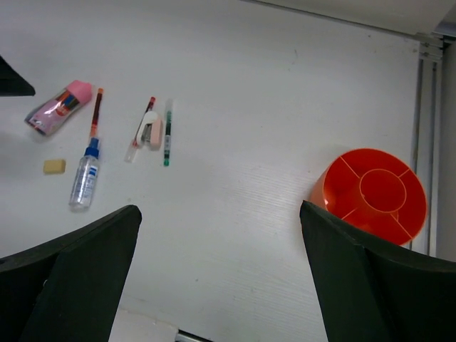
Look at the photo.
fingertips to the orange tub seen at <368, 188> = 12.9 inches.
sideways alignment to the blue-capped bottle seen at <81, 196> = 9.8 inches left.
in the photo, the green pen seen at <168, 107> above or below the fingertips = Above.
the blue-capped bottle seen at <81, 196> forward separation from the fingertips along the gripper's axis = 7.9 inches.
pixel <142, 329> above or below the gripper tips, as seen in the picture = Below.
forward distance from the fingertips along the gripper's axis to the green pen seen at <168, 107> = 14.8 inches.
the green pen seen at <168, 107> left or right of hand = Left.
